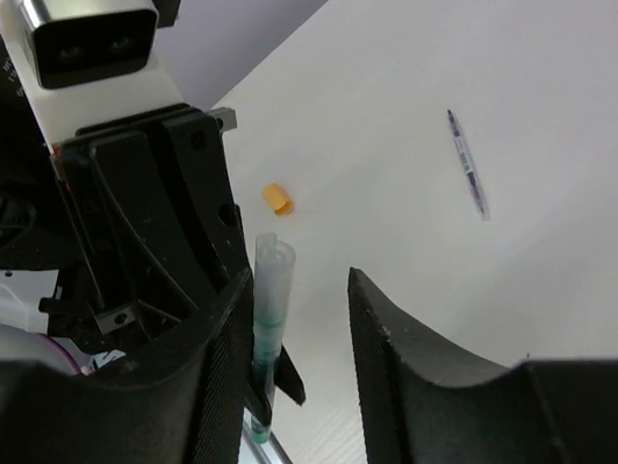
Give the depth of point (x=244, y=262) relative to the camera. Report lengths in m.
Approximately 0.187 m

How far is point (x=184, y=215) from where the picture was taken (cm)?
Approximately 18.5 cm

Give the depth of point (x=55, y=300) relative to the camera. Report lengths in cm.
Approximately 38.2 cm

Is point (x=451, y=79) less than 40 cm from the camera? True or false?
False

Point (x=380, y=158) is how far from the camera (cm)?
Approximately 51.4 cm

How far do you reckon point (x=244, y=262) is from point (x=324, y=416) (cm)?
Approximately 27.0 cm

